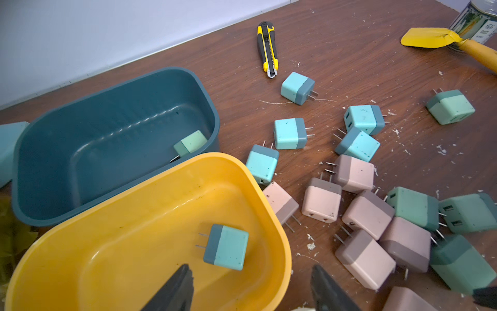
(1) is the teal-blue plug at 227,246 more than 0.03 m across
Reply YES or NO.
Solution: YES
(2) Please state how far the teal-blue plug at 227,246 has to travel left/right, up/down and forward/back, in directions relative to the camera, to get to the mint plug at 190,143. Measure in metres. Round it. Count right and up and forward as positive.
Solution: (-0.06, +0.12, +0.06)
